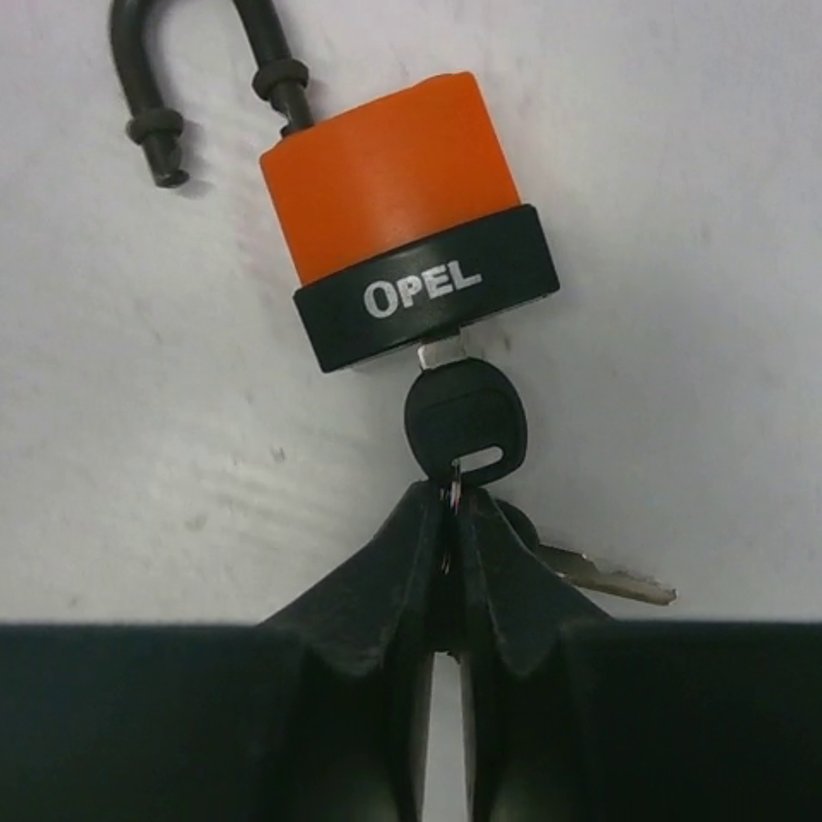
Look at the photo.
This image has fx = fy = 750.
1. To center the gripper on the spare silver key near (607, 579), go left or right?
right
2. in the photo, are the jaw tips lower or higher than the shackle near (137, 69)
Lower.
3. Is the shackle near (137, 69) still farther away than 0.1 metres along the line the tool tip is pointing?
No.
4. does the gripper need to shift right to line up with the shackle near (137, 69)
No.
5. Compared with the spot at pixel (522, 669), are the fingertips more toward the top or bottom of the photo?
Top.
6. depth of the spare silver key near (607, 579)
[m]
0.160
